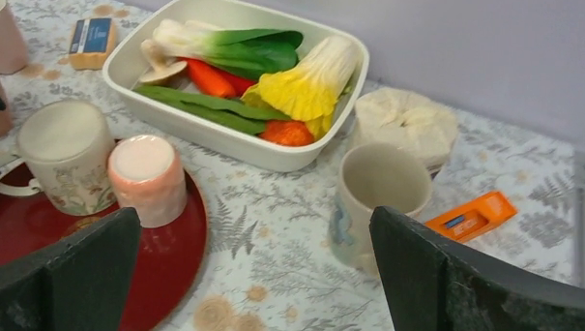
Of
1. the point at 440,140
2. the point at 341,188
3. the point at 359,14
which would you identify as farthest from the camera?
the point at 359,14

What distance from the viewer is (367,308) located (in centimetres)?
48.6

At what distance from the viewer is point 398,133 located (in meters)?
0.50

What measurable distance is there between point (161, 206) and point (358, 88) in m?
0.31

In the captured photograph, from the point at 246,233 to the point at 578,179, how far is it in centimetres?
49.3

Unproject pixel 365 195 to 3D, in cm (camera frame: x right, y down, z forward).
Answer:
(8.3, 3.5, 49.5)

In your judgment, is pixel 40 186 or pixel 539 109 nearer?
pixel 40 186

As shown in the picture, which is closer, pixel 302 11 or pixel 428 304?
pixel 428 304

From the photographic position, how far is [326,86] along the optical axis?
1.928 ft

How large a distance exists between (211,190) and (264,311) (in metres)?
0.18

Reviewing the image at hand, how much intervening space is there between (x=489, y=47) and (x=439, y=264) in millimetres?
607

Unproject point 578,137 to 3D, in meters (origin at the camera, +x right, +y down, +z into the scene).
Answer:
(0.435, -0.042, 0.672)

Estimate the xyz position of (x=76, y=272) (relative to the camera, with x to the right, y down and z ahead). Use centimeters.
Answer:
(-5.1, 2.5, 9.5)

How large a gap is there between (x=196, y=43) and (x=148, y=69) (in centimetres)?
9.0

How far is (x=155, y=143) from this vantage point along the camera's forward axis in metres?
0.49

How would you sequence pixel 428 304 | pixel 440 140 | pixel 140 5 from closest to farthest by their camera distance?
1. pixel 428 304
2. pixel 440 140
3. pixel 140 5

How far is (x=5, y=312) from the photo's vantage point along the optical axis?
0.07 metres

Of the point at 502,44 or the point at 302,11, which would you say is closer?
the point at 502,44

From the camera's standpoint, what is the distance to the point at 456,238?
0.53 m

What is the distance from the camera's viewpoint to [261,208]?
55.4cm

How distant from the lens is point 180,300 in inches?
17.42

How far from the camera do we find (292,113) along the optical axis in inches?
21.30

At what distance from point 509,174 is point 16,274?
2.157 ft
